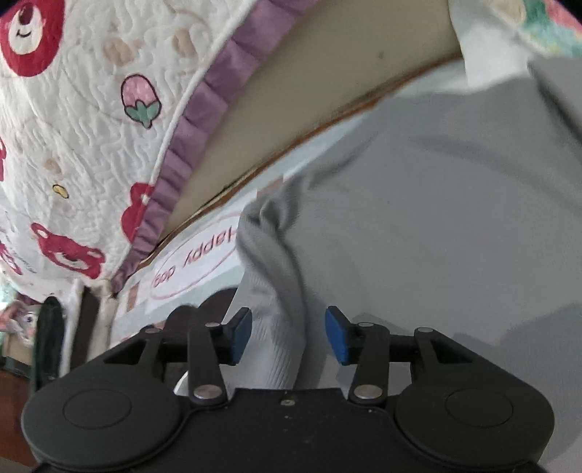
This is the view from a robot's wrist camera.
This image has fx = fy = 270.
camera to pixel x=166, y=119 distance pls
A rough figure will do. 30 cm
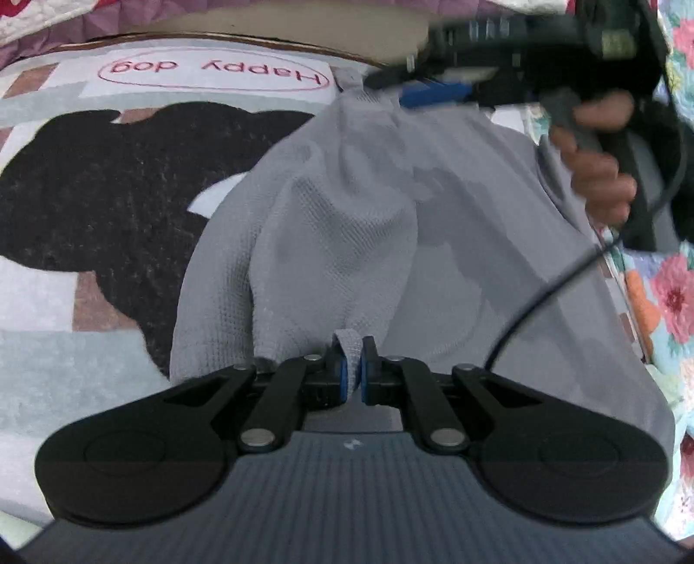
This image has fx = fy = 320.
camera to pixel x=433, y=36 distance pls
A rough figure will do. 13 cm
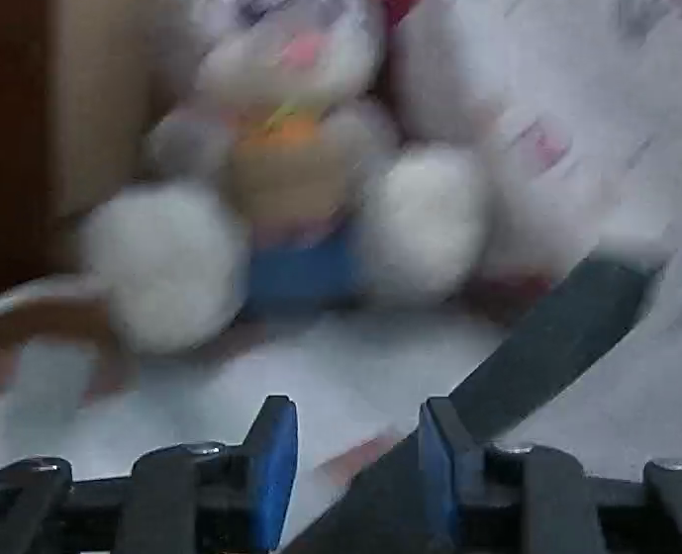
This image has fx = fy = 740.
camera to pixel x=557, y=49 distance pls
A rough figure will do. 58 cm
